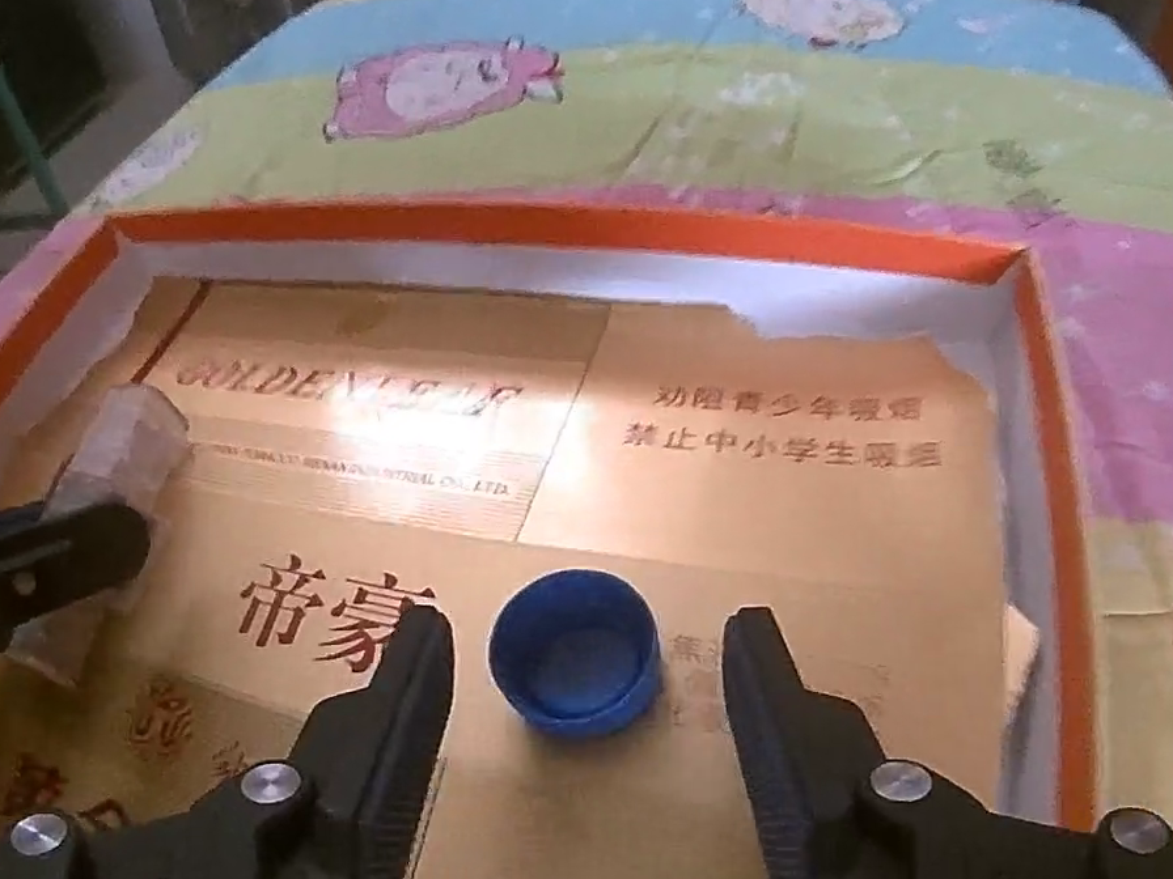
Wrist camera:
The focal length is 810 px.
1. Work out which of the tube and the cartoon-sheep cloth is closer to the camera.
the tube
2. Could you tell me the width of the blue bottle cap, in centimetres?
3.1 centimetres
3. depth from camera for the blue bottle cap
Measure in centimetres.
14.5 centimetres
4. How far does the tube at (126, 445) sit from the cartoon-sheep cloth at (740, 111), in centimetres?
25.0 centimetres
